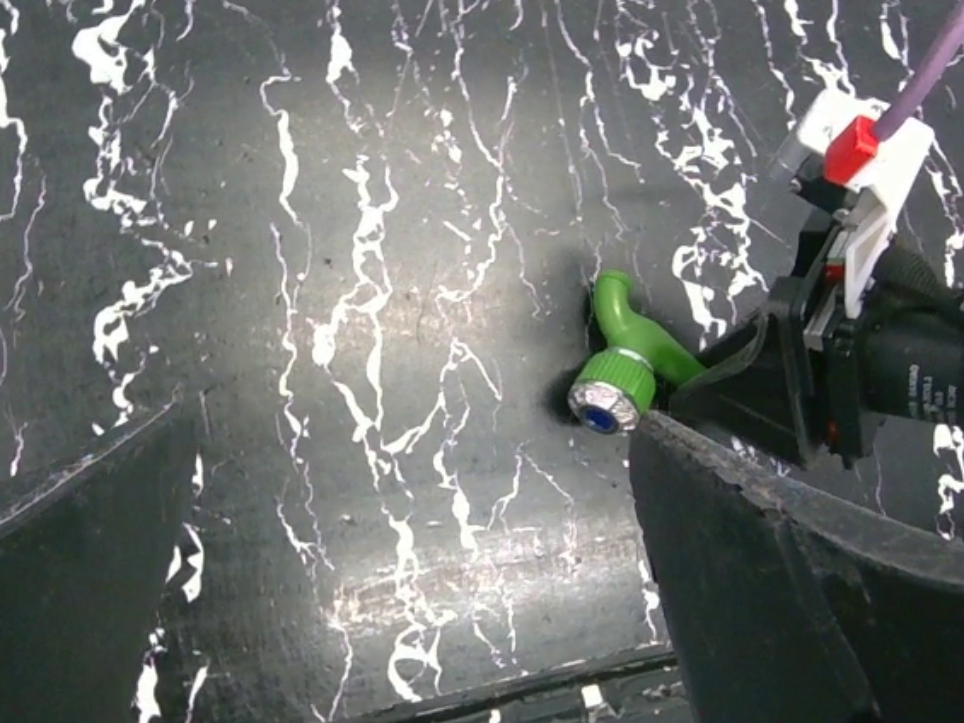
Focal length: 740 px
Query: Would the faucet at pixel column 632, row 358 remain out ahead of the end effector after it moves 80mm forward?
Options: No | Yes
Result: Yes
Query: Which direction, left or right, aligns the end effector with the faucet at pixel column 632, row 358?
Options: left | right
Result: right
